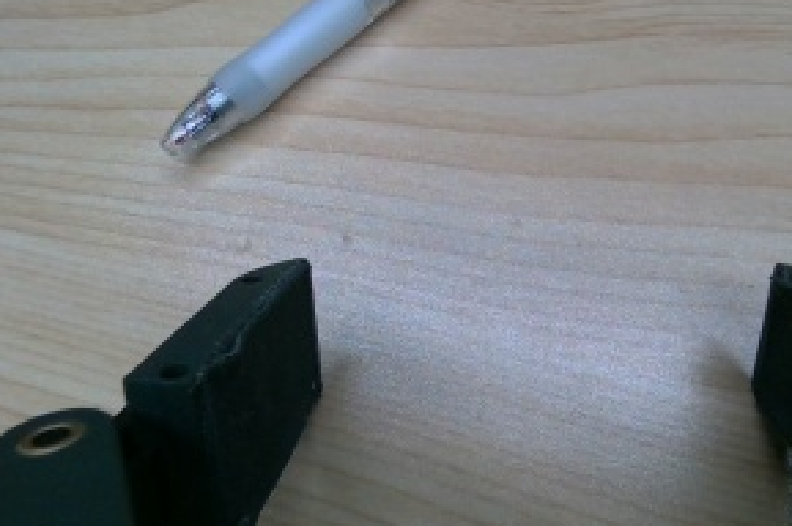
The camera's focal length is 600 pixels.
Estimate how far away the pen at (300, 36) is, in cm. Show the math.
True size ≈ 1.1 cm
Edges: (288, 21), (321, 61)
Apparent size = √((321 − 288)² + (61 − 21)²) = 52 px
Distance = focal length × true size ÷ apparent size = 600 × 1.1 ÷ 52 = 12.7 cm
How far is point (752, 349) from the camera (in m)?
0.107
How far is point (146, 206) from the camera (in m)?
0.120
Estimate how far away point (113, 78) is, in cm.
13.6
